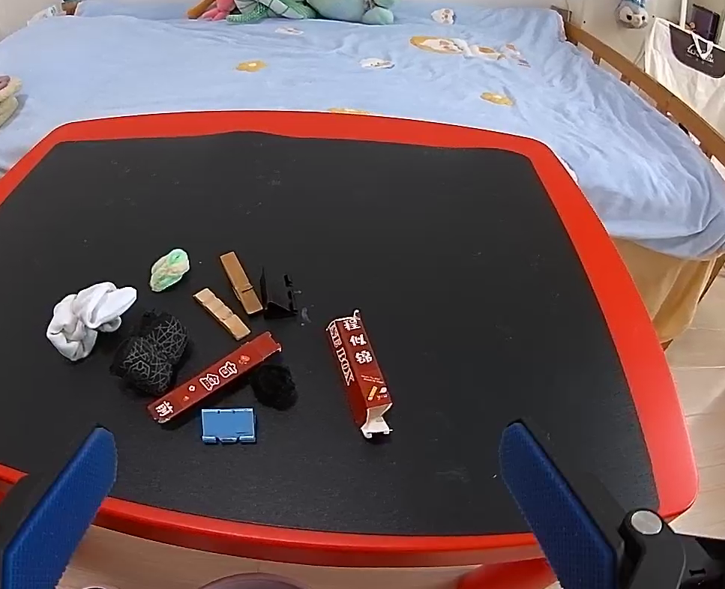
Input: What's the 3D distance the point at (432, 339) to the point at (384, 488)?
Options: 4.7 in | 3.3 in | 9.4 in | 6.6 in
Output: 4.7 in
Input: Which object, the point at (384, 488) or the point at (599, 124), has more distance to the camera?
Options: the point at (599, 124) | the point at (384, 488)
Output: the point at (599, 124)
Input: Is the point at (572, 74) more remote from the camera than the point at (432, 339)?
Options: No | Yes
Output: Yes
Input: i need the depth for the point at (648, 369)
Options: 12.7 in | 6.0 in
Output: 12.7 in
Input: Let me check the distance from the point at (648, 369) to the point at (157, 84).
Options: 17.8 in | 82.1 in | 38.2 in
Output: 38.2 in
